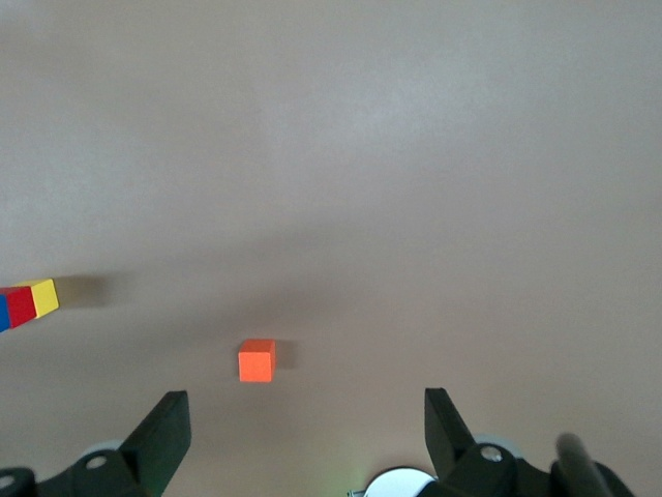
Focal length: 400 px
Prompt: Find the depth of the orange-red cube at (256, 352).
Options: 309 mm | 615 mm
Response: 615 mm

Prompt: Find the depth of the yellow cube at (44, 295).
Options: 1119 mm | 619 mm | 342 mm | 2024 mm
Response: 619 mm

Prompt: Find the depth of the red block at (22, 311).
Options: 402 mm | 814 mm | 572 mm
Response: 572 mm

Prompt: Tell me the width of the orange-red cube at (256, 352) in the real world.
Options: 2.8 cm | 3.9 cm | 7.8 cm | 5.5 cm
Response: 5.5 cm

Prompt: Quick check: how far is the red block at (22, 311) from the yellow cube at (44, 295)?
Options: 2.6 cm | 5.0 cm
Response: 5.0 cm

